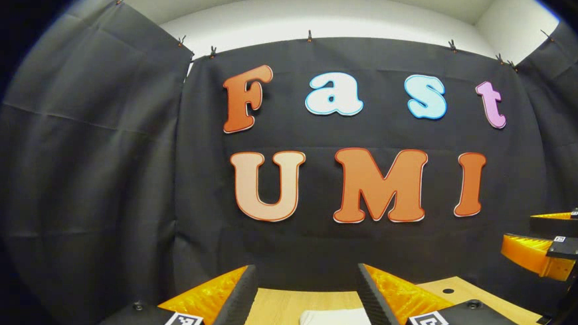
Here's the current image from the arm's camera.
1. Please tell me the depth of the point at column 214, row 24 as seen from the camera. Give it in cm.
Approximately 63.1 cm.
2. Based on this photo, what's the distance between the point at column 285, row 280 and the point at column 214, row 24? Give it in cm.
That's roughly 101.9 cm.
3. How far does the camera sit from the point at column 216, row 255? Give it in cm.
52.0 cm.
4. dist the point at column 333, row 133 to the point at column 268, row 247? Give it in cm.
The distance is about 34.9 cm.
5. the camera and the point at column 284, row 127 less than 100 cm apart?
Yes
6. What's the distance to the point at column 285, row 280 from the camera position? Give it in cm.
Maybe 46.3 cm.
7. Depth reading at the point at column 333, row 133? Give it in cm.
I'd say 47.6 cm.
